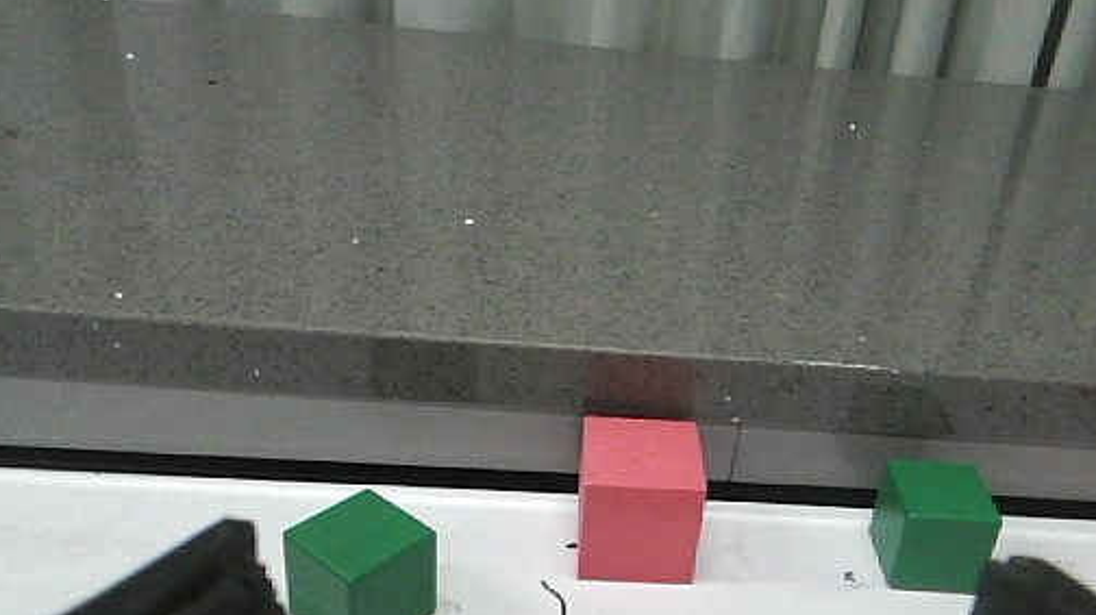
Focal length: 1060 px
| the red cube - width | 60 mm |
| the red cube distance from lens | 521 mm |
